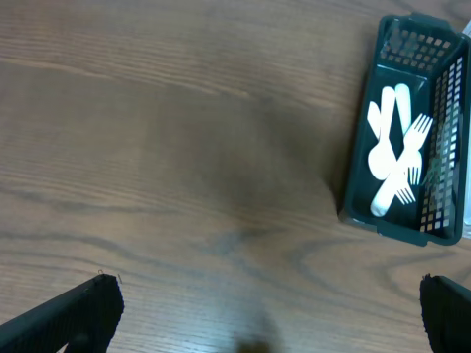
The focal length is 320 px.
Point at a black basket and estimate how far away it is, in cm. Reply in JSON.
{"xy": [422, 58], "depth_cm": 46.7}
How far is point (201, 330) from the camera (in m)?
0.37
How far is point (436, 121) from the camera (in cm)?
44.7
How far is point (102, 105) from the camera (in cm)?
45.8
